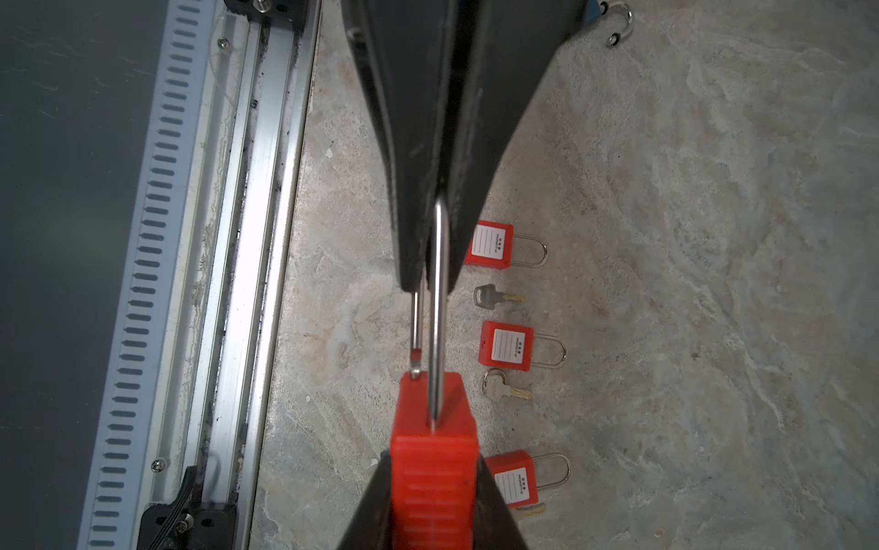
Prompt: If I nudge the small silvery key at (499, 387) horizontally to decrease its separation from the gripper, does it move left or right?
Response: Left

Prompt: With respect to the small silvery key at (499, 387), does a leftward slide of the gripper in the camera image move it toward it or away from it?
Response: Away from it

